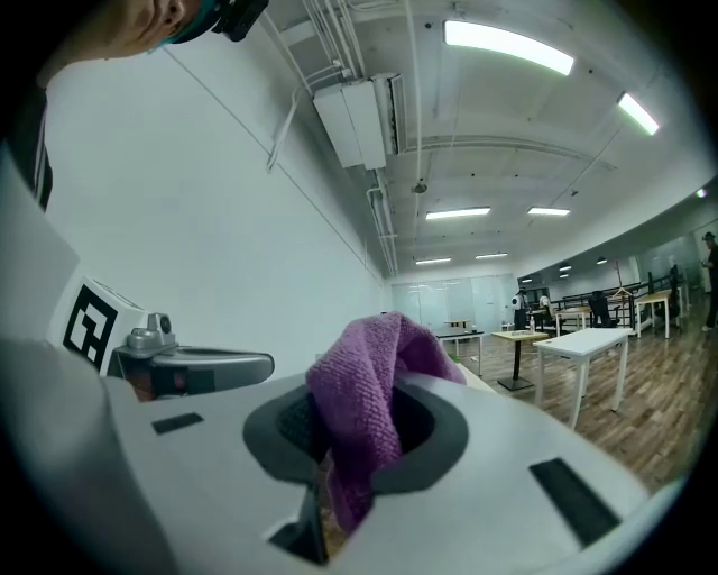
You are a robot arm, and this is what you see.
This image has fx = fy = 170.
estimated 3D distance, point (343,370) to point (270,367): 12.1 centimetres.
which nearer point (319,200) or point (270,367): Point (270,367).
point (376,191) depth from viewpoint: 224.1 centimetres.
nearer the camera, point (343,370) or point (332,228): Point (343,370).
